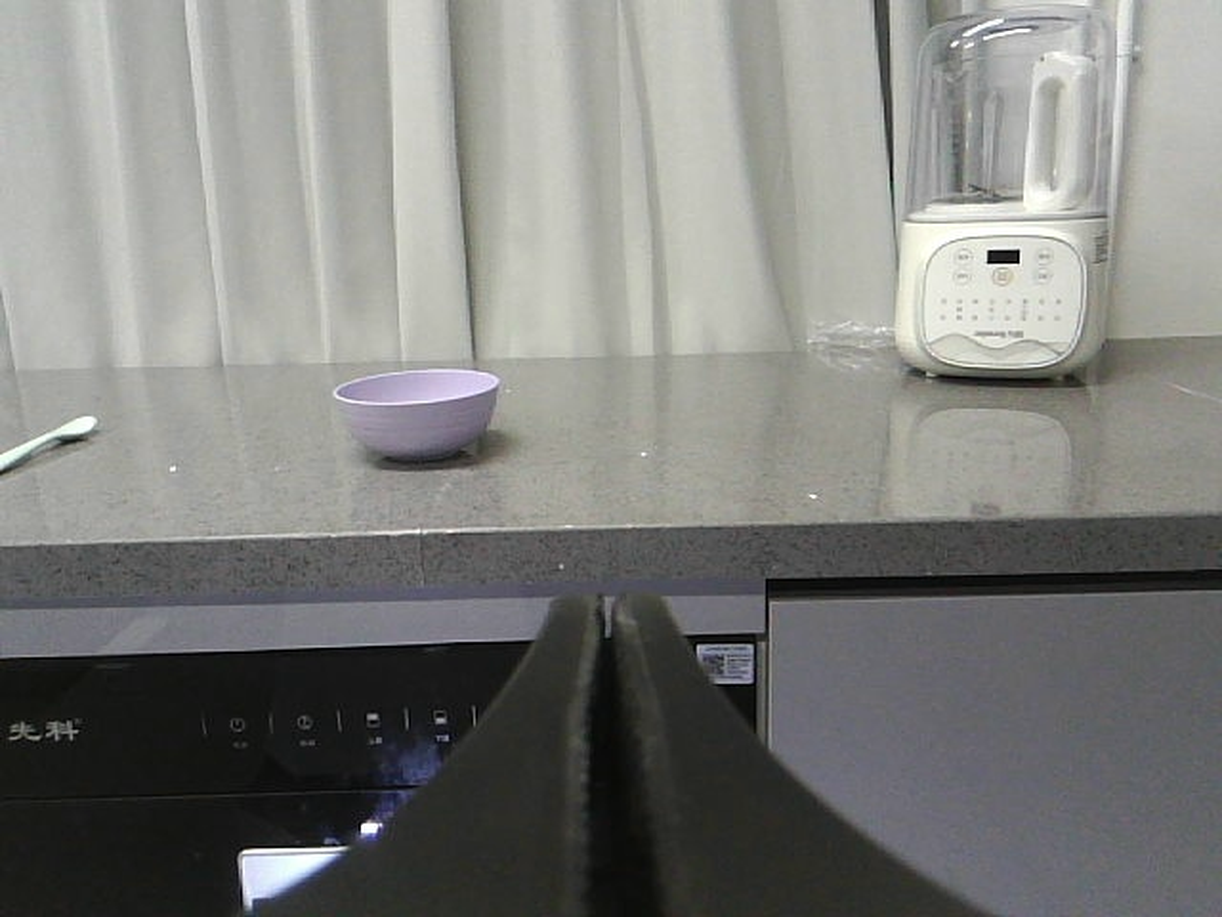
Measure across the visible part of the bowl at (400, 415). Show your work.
Actual size ≈ 11.5 cm
Endpoints: (342, 415), (491, 415)
Size in pixels = 491 − 342 = 149 px
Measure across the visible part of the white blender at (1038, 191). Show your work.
Actual size ≈ 23.5 cm
Endpoints: (906, 179), (1115, 199)
Size in pixels = √((1115 − 906)² + (199 − 179)²) = 210 px
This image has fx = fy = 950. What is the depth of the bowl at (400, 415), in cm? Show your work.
Distance = focal length × actual size ÷ size in pixels = 950 × 11.5 ÷ 149 = 73.3 cm
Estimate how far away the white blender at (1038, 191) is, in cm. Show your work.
Distance = focal length × actual size ÷ size in pixels = 950 × 23.5 ÷ 210 = 106.3 cm
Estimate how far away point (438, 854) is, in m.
0.066
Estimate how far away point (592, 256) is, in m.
1.209
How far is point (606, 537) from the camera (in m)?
0.614
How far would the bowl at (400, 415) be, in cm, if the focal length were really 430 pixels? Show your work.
Distance = focal length × actual size ÷ size in pixels = 430 × 11.5 ÷ 149 = 33.2 cm
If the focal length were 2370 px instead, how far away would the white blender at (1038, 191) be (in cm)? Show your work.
Distance = focal length × actual size ÷ size in pixels = 2370 × 23.5 ÷ 210 = 265.2 cm
